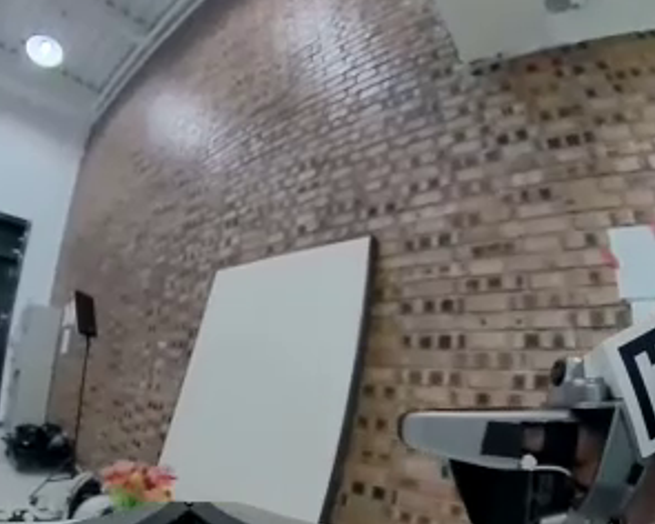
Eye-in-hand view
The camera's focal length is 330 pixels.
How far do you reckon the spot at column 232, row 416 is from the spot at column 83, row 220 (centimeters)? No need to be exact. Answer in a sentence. Measured point to point, the spot at column 232, row 416 and the spot at column 83, row 220 are 390 centimeters apart.
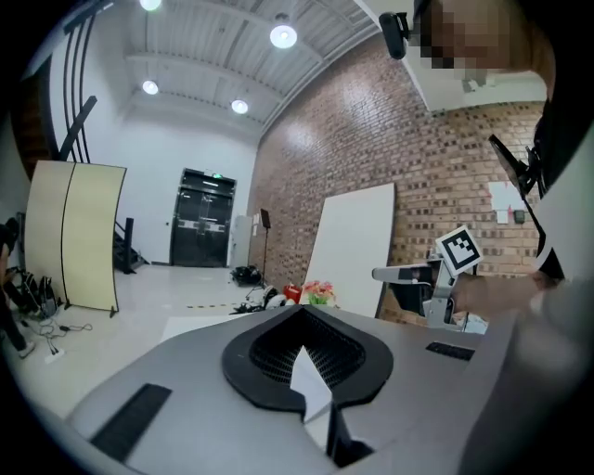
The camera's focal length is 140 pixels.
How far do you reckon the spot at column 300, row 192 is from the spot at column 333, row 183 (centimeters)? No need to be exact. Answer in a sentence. Measured point to point, the spot at column 300, row 192 and the spot at column 333, row 183 are 74 centimeters apart.
